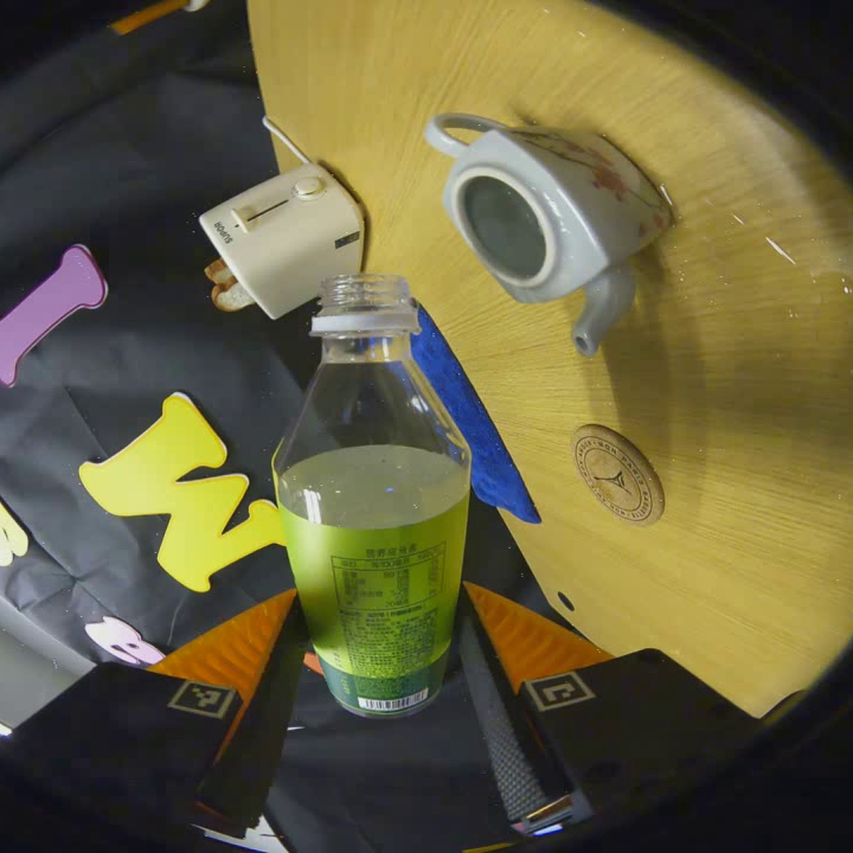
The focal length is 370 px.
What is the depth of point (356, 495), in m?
0.088
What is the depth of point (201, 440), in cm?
50.0
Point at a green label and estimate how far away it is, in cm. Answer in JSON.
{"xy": [377, 576], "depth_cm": 8.9}
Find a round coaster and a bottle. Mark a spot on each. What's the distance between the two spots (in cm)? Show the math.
Round coaster: pixel (614, 466), depth ~ 25.7 cm
Bottle: pixel (371, 454), depth ~ 9.1 cm
Offset in the image plane ~ 19.7 cm
Depth offset = 25.7 - 9.1 = 16.6 cm
Total distance = sqrt(offset in the image plane**2 + depth offset**2) = sqrt(19.7**2 + 16.6**2) = 25.8 cm
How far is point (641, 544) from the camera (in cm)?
27.7
